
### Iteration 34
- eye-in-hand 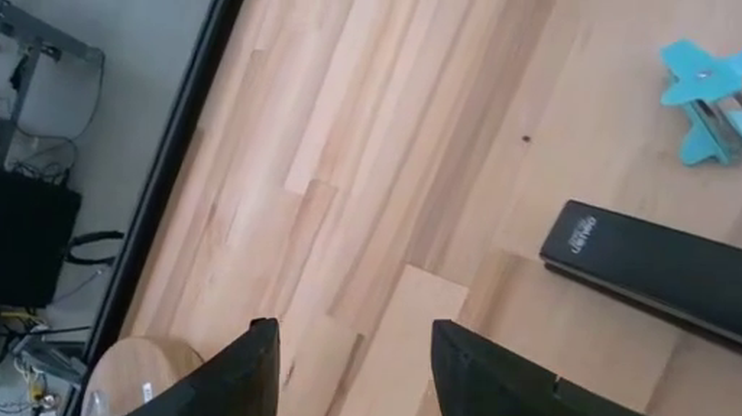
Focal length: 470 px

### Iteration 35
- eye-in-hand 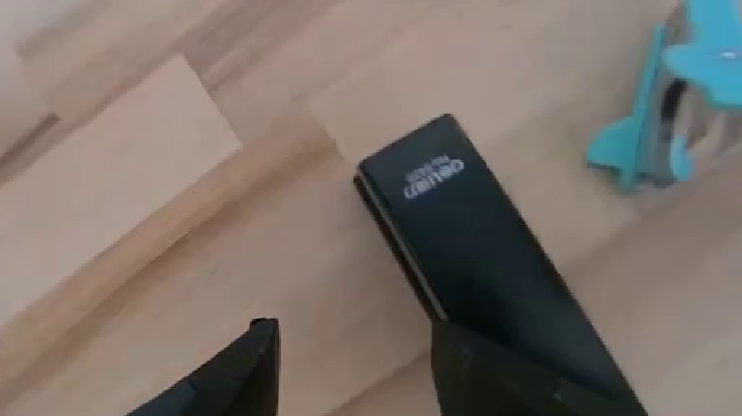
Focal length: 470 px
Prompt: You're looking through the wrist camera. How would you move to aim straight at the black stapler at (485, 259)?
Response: 3.1 cm right and 1.8 cm up

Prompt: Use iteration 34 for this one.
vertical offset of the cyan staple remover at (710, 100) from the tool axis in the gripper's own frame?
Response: 5.4 cm up

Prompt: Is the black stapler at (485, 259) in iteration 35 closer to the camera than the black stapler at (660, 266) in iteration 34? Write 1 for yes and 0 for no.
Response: 1

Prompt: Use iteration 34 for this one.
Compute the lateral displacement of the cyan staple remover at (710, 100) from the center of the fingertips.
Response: 13.8 cm right

